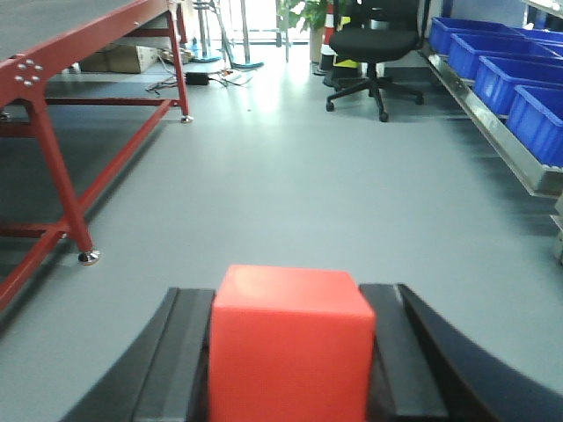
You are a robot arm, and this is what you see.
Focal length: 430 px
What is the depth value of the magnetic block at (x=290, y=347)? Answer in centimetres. The magnetic block at (x=290, y=347) sits about 8.8 cm away.
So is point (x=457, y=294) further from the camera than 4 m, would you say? no
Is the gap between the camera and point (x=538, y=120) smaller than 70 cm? no
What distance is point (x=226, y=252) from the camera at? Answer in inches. Depth: 66.1 in.
